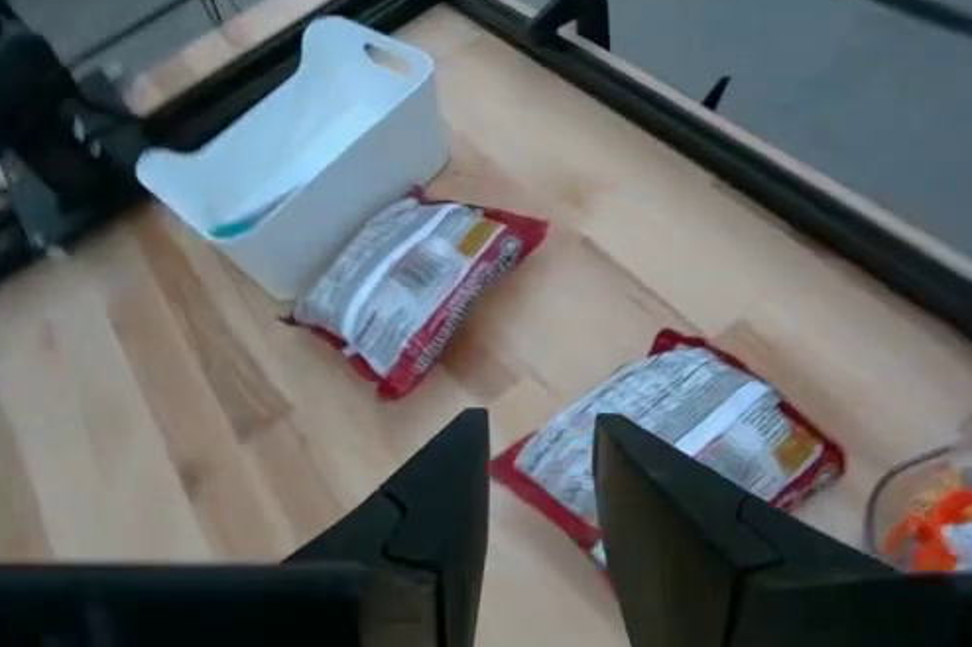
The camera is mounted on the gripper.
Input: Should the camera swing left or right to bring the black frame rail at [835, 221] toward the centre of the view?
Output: Right
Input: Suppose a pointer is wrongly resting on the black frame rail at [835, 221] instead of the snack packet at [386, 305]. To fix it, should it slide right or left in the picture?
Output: Left
